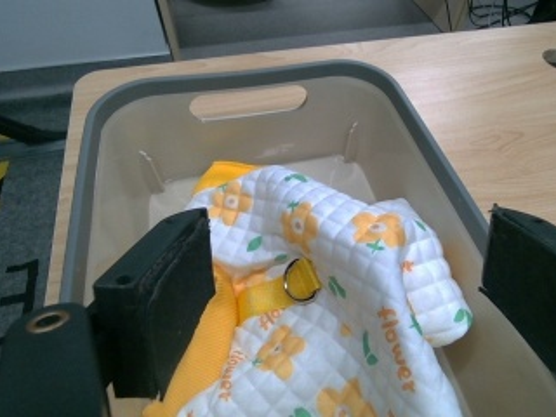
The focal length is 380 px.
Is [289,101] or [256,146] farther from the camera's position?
[289,101]

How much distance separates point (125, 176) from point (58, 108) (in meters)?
1.217

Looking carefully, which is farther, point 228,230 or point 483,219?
point 228,230

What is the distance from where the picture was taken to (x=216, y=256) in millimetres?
229

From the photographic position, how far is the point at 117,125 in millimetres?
246

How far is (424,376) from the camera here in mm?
136

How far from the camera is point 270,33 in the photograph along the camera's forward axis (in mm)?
1509

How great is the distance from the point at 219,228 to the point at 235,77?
0.328 ft

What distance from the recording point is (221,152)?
299 mm

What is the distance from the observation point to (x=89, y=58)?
1300mm

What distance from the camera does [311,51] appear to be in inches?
16.95

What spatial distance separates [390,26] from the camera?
5.071 feet

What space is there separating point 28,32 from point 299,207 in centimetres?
135.5

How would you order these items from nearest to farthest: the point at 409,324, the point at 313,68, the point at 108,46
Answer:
the point at 409,324 → the point at 313,68 → the point at 108,46

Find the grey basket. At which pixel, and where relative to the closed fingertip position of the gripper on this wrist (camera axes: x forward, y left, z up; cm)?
(416, 131), offset (11.4, -6.6, 5.5)

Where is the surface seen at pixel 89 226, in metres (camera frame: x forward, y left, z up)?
(0.189, 0.090, -0.009)

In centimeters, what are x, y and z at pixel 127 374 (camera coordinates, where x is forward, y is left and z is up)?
(6.9, 2.7, -3.0)

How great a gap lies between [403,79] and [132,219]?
0.310 metres
